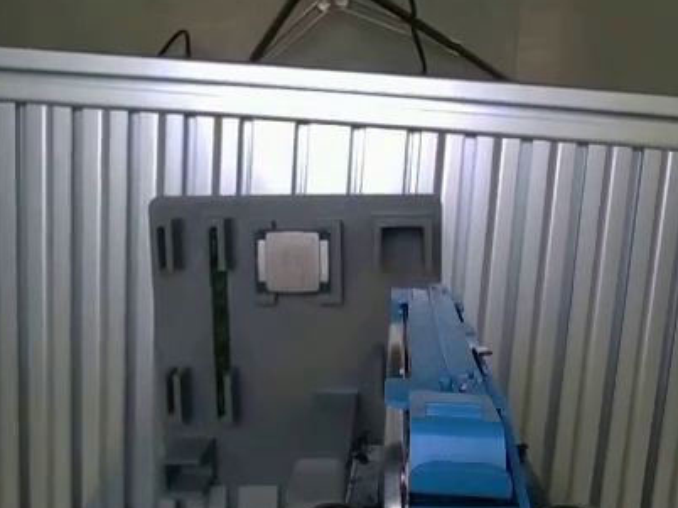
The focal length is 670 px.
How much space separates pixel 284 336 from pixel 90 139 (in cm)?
19.6

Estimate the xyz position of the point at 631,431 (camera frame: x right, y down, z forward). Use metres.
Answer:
(0.222, 0.134, 0.488)

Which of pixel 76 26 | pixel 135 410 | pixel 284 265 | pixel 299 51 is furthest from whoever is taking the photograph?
pixel 76 26

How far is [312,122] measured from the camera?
479 millimetres

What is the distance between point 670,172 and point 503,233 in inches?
5.11

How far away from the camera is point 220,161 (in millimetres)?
483

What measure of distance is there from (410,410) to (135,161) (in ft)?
1.32

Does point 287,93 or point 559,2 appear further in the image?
point 559,2

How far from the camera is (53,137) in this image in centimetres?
48.9

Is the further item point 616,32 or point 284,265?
point 616,32

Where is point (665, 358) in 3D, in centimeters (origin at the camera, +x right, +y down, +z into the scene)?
(24.5, 7.9, 48.4)

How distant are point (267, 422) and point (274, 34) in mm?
786

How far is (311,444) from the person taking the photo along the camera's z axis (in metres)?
0.40

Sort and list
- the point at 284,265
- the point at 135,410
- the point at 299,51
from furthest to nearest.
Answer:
the point at 299,51 → the point at 135,410 → the point at 284,265

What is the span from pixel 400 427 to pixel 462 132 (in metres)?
0.37

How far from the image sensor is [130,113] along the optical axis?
485mm

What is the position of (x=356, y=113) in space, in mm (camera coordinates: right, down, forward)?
(13, -99, 476)

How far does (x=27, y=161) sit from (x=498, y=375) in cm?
37.4

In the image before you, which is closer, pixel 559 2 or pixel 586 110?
pixel 586 110

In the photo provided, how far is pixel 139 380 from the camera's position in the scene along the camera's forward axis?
0.50 meters

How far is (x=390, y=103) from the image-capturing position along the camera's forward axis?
47.6 centimetres

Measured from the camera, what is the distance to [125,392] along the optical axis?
0.50m

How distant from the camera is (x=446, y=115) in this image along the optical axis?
0.47m
